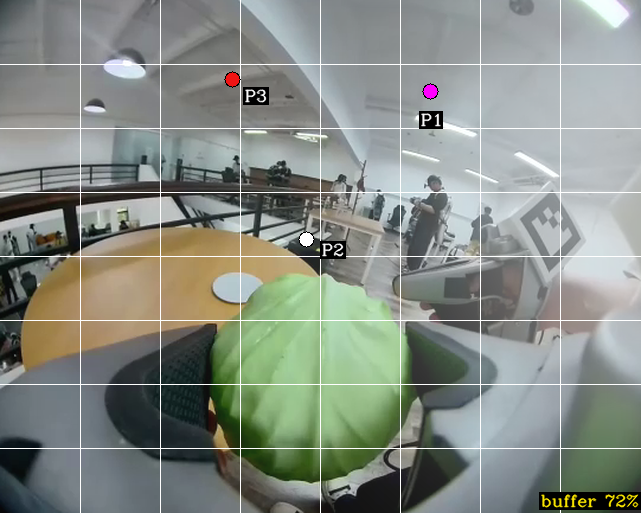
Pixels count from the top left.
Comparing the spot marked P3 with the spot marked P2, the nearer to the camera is the spot marked P2.
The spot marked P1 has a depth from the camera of 8.1 ft.
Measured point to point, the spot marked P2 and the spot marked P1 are 13.2 ft apart.
